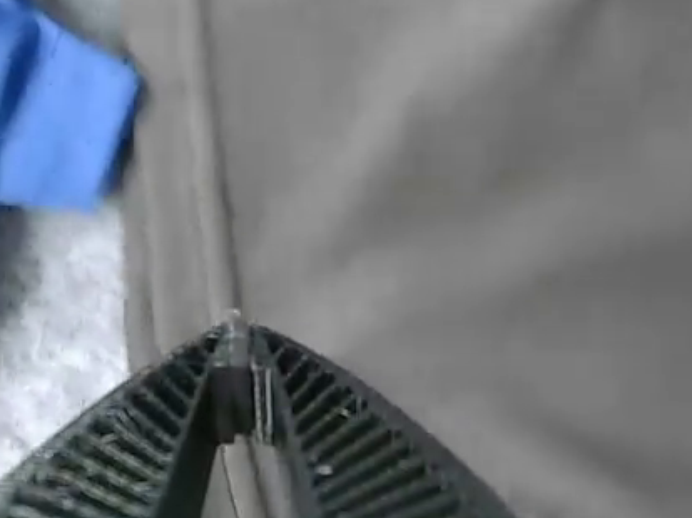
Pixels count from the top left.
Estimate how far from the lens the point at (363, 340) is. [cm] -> 17.3 centimeters
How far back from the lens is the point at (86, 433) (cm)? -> 9.7 centimeters
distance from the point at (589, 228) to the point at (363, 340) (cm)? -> 5.4 centimeters
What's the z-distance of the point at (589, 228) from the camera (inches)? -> 6.7 inches
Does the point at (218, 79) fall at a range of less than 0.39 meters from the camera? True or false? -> true
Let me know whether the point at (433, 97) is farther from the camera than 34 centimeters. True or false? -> false
